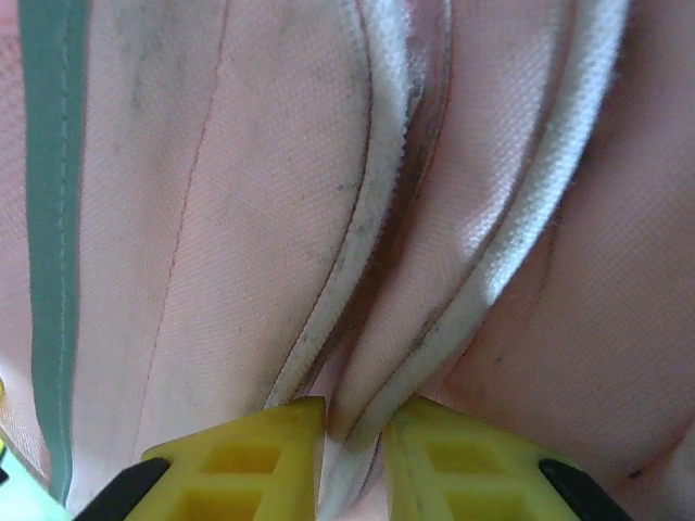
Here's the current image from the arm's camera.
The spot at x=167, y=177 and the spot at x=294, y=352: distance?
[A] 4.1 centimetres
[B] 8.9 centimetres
A
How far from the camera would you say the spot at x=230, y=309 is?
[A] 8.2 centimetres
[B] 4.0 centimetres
A
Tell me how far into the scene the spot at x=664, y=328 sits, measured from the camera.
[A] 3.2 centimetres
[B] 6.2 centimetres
B
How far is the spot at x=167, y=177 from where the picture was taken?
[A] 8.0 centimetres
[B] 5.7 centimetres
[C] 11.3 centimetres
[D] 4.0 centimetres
A
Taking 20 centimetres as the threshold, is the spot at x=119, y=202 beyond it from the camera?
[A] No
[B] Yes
A
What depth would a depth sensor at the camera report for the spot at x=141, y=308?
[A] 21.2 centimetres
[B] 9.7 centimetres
B
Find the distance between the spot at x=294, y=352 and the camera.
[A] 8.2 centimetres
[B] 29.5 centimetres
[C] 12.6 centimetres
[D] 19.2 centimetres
A
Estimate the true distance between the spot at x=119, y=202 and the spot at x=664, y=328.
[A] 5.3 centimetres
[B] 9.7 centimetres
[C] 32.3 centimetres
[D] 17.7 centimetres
B
